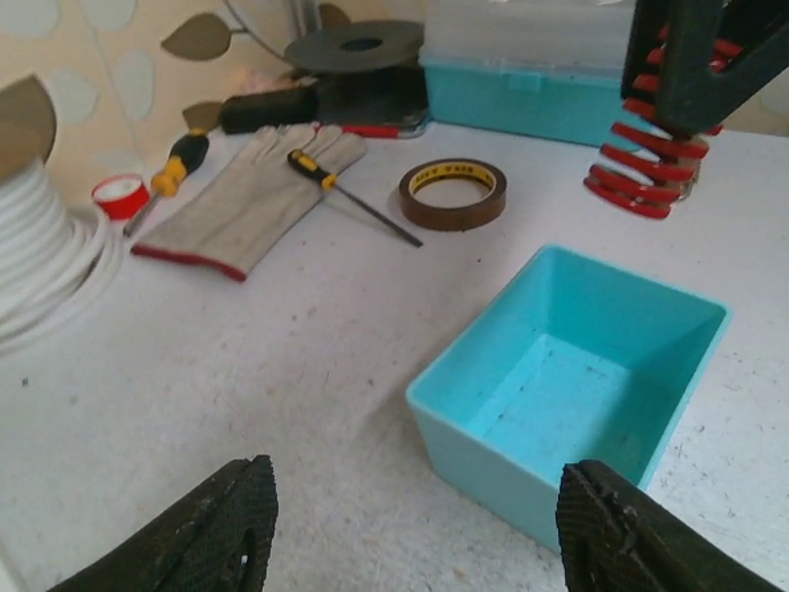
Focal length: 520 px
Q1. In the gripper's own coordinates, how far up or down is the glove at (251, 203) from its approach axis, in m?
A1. 0.046 down

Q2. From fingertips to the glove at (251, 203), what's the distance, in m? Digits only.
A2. 0.430

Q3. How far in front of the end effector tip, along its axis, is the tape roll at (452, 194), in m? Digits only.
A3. 0.417

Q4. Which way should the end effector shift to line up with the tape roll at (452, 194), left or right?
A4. right

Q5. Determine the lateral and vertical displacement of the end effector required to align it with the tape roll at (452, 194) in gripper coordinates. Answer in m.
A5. 0.027 right and 0.042 down

